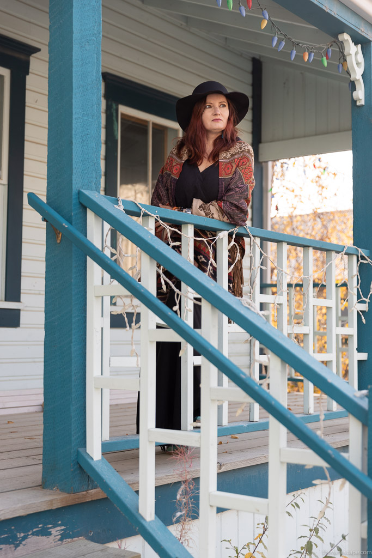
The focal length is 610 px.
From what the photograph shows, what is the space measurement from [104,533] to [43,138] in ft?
11.1

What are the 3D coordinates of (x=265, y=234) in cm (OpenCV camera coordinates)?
(37, -21, 285)

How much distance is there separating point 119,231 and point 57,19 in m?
0.88

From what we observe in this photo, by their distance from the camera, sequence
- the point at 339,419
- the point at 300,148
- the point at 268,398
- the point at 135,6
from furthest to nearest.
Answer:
the point at 300,148
the point at 135,6
the point at 339,419
the point at 268,398

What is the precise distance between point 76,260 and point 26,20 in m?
3.16

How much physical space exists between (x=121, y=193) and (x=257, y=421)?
10.1 ft

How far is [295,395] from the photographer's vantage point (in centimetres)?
617

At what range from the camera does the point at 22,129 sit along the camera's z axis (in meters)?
4.48

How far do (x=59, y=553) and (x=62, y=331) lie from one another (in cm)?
70

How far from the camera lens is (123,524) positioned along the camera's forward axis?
210 centimetres

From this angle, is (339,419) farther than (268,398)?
Yes

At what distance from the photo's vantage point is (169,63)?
224 inches

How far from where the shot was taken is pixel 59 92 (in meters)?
2.18

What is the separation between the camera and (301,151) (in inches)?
255

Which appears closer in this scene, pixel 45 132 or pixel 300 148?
pixel 45 132

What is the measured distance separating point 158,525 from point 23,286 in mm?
3078

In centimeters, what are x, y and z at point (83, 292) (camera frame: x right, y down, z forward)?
(-35, 5, 210)

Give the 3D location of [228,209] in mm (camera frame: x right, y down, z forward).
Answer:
(184, -300, 2631)

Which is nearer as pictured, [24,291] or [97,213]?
[97,213]

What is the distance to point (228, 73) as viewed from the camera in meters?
6.38

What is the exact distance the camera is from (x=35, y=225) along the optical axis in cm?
462

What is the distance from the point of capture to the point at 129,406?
184 inches

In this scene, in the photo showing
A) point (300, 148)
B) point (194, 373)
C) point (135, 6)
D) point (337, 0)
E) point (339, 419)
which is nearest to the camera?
point (194, 373)
